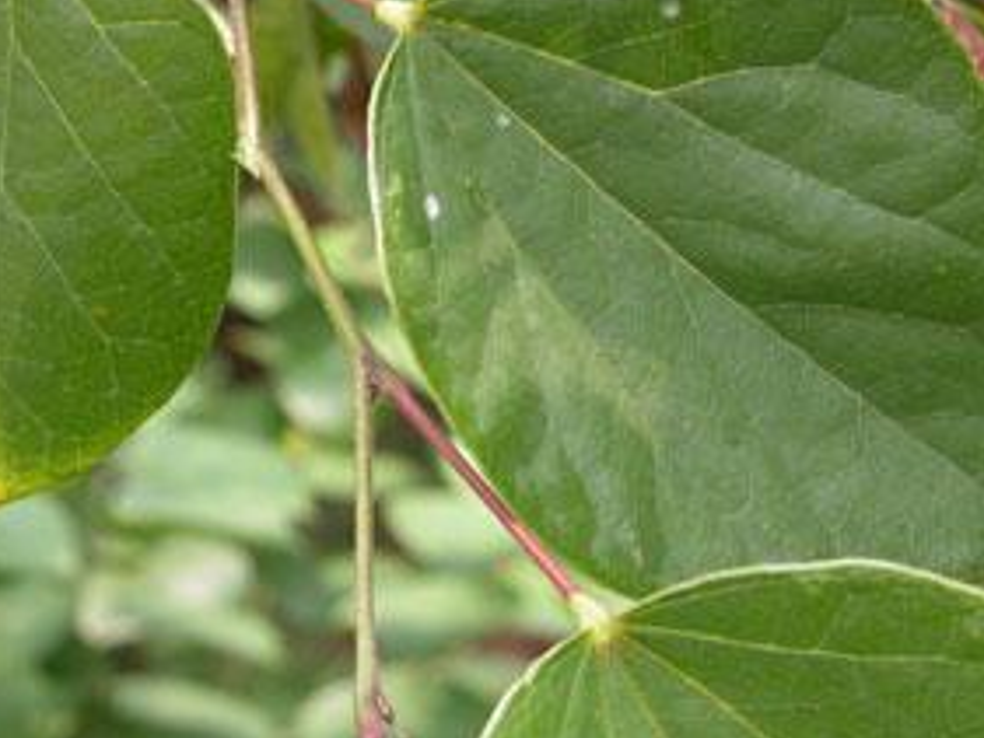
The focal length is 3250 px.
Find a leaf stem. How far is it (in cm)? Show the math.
Location: (474, 480)
Opposite edges: (376, 365), (579, 610)
Size in pixels = sqrt((579 - 376)**2 + (610 - 365)**2) = 318 px
Real size ~ 3.4 cm
Depth = focal length * real size / size in pixels = 3250 * 3.4 / 318 = 34.7 cm
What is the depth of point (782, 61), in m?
0.311
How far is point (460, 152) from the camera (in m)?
0.320
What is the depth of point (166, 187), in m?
0.314
